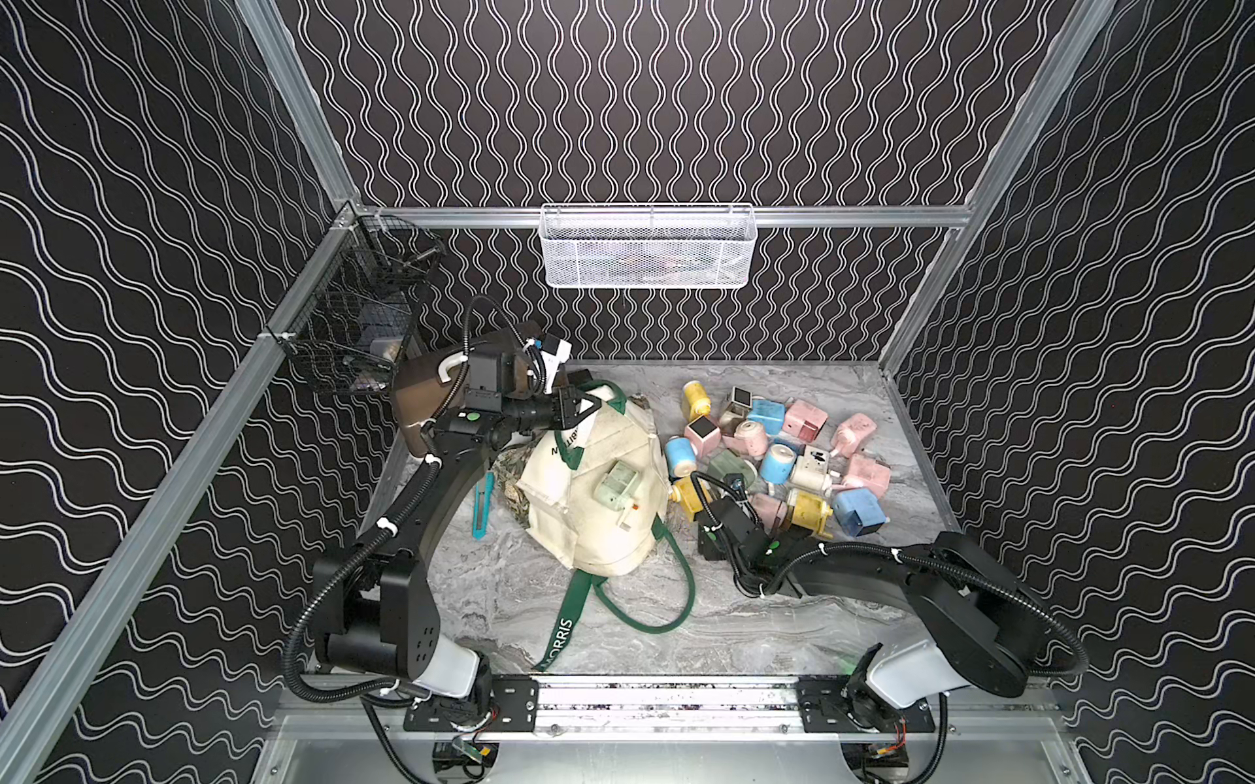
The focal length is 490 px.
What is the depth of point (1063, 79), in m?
0.76
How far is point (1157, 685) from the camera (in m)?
0.60
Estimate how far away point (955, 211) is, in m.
0.95
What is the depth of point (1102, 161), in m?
0.70
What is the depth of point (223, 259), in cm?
65.0
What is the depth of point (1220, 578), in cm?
53.5
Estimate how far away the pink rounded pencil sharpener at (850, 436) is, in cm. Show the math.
Endpoints: (832, 455), (869, 417)
Real span ~ 10.9 cm
Apparent span = sqrt((869 - 832)**2 + (455 - 417)**2) = 53 px
Depth = focal length * real span / apparent span = 490 * 10.9 / 53 = 100.8 cm
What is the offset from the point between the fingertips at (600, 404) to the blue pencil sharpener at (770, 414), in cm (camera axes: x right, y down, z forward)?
35.5, 1.7, 25.2
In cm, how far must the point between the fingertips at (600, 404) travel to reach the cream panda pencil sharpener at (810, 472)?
46.7
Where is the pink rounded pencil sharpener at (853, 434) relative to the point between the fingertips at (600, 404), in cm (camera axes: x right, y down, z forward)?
50.8, 5.8, 19.4
